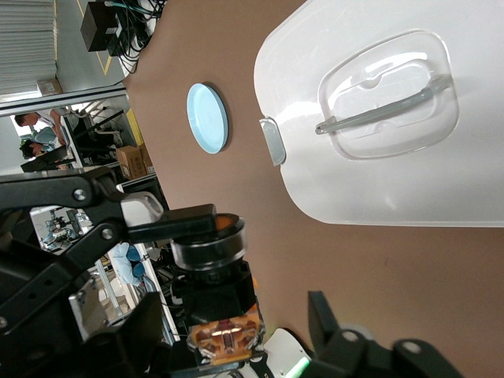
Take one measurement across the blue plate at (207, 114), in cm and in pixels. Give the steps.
Physical span ≈ 18.2 cm
Edges: (196, 83), (218, 151)
Apparent span = √((218 − 196)² + (151 − 83)²) = 71 px
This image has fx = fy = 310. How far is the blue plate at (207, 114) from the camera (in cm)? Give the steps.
Depth = focal length × physical span / apparent span = 310 × 18.2 / 71 = 79.5 cm
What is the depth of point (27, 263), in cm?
15.5
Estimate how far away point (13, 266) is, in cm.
15.2
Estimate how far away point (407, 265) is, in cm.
48.4
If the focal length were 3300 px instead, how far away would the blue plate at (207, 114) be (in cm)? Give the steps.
Depth = focal length × physical span / apparent span = 3300 × 18.2 / 71 = 845.9 cm
